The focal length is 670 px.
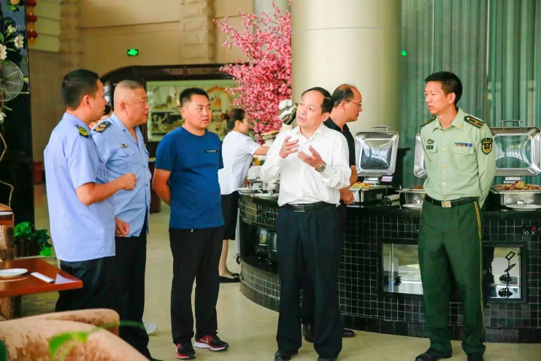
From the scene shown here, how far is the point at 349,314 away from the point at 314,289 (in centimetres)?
76

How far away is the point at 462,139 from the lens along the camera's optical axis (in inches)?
149

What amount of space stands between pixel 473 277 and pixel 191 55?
39.3 feet

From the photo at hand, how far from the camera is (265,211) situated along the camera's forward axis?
5191mm

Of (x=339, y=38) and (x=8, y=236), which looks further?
(x=339, y=38)

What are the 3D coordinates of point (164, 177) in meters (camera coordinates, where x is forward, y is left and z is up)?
(3.80, 0.60, 0.02)

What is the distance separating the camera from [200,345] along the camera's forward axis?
4.12 meters

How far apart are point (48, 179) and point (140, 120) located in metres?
0.83

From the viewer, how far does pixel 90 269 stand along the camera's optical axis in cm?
288

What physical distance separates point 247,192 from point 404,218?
6.00 ft

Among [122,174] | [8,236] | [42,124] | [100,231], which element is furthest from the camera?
[42,124]

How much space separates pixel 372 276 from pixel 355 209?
0.45 metres

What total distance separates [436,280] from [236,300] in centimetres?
200

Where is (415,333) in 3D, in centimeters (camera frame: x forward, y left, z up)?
(435, -94, -99)

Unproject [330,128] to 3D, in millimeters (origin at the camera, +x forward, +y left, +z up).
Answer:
(4121, -371, 319)

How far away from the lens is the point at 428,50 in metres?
7.12

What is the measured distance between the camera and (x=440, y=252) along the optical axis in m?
3.86

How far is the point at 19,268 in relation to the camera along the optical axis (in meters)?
2.80

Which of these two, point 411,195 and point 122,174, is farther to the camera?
point 411,195

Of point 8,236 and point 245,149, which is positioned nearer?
point 8,236

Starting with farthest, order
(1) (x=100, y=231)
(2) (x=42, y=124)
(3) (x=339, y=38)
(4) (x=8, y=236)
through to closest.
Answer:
1. (2) (x=42, y=124)
2. (3) (x=339, y=38)
3. (4) (x=8, y=236)
4. (1) (x=100, y=231)

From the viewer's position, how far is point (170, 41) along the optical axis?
15727 millimetres

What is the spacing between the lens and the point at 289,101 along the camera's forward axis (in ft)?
22.5
